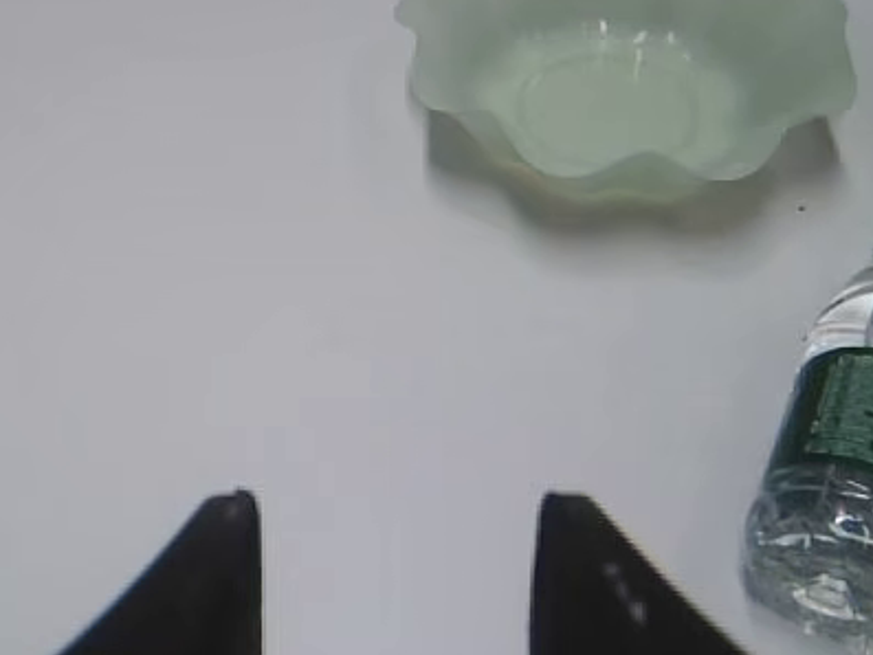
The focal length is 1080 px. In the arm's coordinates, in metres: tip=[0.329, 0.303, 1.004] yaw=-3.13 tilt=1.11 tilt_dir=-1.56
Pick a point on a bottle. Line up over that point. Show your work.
Bottle: pixel (849, 513)
Where the gripper would land: below the image
Error right in the image ≈ 0.143 m
Error up in the image ≈ 0.121 m
Image right, in the arm's axes = (cos(yaw), sin(yaw)) = (cos(-3.13), sin(-3.13)) = (-1.000, -0.012)
Image up, in the arm's axes = (-sin(yaw), cos(yaw)) = (0.012, -1.000)
Move = error right × image right + error up × image up = 0.143 × (-1.000, -0.012) + 0.121 × (0.012, -1.000) = (-0.142, -0.123) m
Target = tip + move = (0.329, 0.303) + (-0.142, -0.123) = (0.187, 0.180) m
Length of the move = √((-0.142)² + (-0.123)²) = 0.188 m
Lined up before moving (within 0.02 m)? 0.188 ≥ 0.02, so no
